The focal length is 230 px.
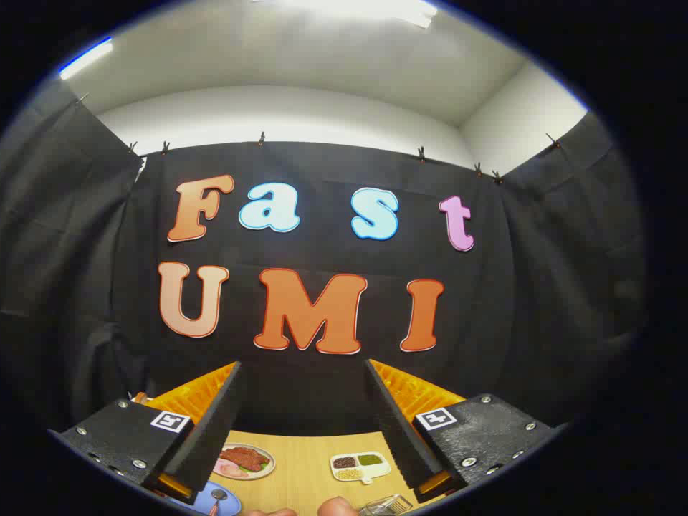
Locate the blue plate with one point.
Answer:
[230, 499]

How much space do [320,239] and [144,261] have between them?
2.383 feet

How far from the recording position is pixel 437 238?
90.0 centimetres

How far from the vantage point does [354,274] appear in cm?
79.9

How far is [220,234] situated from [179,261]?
0.662 ft

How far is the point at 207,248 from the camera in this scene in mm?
749

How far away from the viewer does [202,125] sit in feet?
4.13

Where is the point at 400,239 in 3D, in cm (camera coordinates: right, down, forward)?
(21.7, -7.9, 87.0)

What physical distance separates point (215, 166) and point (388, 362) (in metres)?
1.16

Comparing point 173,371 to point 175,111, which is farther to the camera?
point 175,111

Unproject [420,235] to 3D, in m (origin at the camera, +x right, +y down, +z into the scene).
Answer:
(0.303, -0.102, 0.890)

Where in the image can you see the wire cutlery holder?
[388, 505]

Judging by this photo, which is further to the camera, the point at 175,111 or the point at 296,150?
the point at 175,111

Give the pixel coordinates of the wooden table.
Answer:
(303, 474)

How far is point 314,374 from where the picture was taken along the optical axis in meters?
0.69

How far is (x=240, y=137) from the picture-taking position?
0.96 metres

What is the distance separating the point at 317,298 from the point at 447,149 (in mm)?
1884

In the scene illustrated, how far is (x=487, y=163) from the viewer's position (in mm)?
1603

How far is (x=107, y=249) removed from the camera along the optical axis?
60.8 centimetres
